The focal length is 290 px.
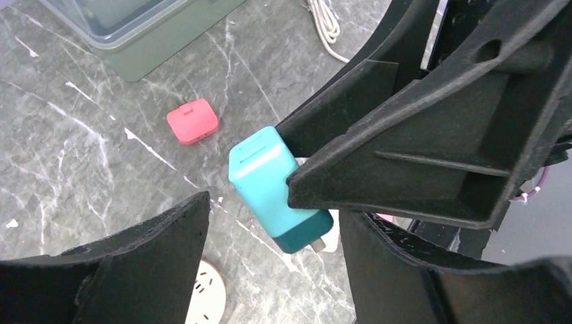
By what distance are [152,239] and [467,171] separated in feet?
0.40

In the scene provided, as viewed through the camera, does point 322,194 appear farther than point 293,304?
No

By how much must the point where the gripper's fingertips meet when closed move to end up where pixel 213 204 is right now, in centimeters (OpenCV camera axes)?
(-9.7, 4.1, 27.0)

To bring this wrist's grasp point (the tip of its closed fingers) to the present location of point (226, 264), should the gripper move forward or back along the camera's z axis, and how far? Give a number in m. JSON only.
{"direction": "forward", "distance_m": 0.250}

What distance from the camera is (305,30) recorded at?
541 mm

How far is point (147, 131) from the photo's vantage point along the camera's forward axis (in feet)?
1.42

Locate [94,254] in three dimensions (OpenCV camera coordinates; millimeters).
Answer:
(-47, 22, 71)

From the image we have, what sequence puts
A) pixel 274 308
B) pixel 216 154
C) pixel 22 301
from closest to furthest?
1. pixel 22 301
2. pixel 274 308
3. pixel 216 154

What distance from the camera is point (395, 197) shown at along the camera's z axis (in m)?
0.12

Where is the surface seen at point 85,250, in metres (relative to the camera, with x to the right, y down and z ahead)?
(-0.053, 0.023, 0.077)

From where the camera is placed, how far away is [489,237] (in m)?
0.48

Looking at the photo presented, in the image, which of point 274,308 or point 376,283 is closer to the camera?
point 376,283

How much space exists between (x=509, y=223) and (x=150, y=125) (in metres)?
0.61

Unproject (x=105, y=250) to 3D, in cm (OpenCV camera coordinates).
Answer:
(-4.7, 2.3, 7.5)

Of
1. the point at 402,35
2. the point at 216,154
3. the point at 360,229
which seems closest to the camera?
the point at 360,229

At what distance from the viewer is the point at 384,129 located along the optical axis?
0.10m

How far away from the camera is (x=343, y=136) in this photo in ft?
0.35

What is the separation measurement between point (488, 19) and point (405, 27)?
0.150ft

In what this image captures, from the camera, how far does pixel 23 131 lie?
40.0 cm

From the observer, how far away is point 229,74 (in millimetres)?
484

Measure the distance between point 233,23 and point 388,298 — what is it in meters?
0.54

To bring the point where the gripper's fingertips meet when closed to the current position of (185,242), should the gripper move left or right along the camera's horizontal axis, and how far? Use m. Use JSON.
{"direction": "left", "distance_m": 0.032}

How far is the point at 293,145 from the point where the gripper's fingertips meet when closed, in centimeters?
2.9

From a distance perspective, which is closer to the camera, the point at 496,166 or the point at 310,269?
the point at 496,166

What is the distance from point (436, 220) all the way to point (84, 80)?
50.8 centimetres

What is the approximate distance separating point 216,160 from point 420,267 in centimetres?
40.2

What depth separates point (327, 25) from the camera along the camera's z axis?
1.760 feet
